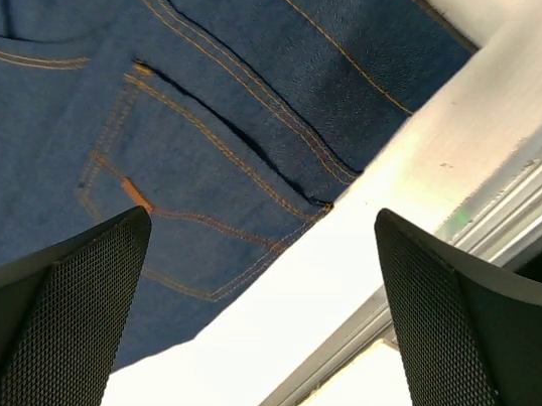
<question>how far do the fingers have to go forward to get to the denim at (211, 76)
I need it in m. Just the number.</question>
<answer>0.095</answer>
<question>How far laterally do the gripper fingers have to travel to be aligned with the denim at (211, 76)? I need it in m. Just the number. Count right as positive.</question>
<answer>-0.031</answer>
